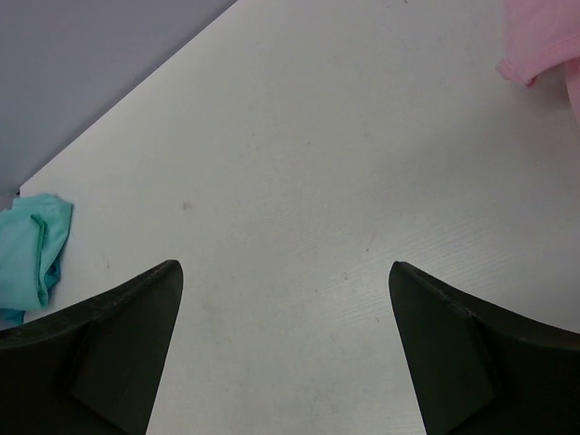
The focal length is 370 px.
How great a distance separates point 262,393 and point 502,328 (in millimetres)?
380

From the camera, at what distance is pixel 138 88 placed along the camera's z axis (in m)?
0.629

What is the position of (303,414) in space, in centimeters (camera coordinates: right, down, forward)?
(1.3, 20.4, 37.8)

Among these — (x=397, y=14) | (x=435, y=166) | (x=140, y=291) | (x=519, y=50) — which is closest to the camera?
(x=140, y=291)

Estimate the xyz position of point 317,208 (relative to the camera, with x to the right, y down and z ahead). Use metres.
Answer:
(0.030, -0.010, 0.408)

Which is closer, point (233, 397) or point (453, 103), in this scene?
point (453, 103)

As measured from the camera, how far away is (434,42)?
1.205ft

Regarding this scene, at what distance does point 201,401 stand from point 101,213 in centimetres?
36.6

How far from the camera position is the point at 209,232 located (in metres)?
0.487

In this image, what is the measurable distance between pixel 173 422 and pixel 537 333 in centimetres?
50.4

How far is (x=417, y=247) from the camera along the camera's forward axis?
0.345m

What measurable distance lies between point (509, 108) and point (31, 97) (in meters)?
0.695

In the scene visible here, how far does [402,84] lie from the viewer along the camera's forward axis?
0.379 metres

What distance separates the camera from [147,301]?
0.372ft

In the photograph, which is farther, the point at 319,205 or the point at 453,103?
the point at 319,205

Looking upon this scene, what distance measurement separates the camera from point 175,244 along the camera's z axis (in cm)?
51.9

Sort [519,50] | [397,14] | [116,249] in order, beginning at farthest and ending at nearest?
[116,249] → [397,14] → [519,50]

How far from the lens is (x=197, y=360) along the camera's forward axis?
46.3 centimetres

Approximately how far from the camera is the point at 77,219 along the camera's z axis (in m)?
0.666

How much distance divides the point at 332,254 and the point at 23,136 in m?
0.650

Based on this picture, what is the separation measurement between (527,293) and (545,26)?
195 mm

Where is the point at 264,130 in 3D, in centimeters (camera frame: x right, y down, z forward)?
(-3.2, -11.1, 46.6)

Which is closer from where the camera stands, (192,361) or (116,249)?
(192,361)
